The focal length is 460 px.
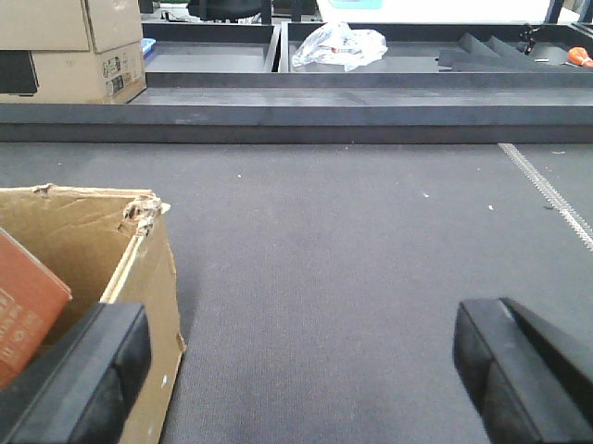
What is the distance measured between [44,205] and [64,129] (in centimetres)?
53.2

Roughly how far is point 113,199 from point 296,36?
4.794 feet

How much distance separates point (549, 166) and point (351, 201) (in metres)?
0.373

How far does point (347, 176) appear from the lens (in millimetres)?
778

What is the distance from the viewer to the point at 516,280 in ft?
1.884

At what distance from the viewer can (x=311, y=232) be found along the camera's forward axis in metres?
0.651

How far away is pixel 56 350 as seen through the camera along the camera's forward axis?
8.9 centimetres

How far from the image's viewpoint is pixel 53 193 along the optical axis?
0.379m

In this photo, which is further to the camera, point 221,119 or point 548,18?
point 548,18

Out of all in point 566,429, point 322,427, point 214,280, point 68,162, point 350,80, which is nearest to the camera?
point 566,429

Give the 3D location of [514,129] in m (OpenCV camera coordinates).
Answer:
(0.408, -0.148, 0.862)

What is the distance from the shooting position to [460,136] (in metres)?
0.868

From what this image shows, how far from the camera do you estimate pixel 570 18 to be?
1.902 meters

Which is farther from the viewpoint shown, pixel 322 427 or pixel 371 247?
pixel 371 247

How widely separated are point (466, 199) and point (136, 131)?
590 mm

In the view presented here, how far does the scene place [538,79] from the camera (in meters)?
1.118

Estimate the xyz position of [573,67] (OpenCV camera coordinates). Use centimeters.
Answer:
(83.7, -42.8, 139.9)
